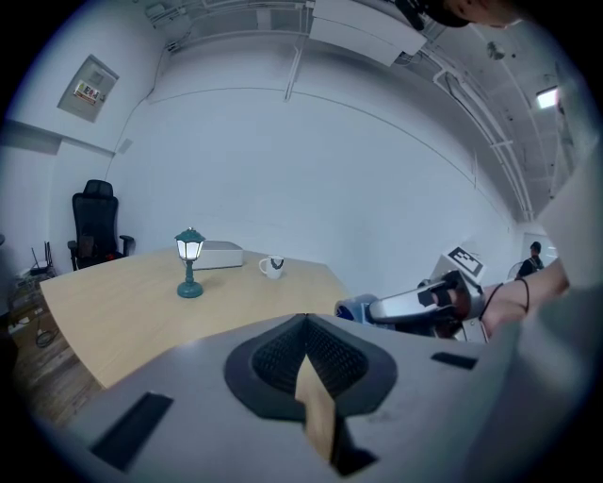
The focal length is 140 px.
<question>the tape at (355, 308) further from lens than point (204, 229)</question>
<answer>No</answer>
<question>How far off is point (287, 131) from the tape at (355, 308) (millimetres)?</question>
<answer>I'd say 1213 millimetres.</answer>
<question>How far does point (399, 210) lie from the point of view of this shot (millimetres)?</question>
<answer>That's 1040 millimetres.</answer>
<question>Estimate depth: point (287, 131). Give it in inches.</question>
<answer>Close to 36.5 inches.</answer>
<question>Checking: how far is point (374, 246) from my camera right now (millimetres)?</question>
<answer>The depth is 1067 millimetres.</answer>
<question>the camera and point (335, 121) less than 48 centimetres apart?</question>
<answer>No</answer>
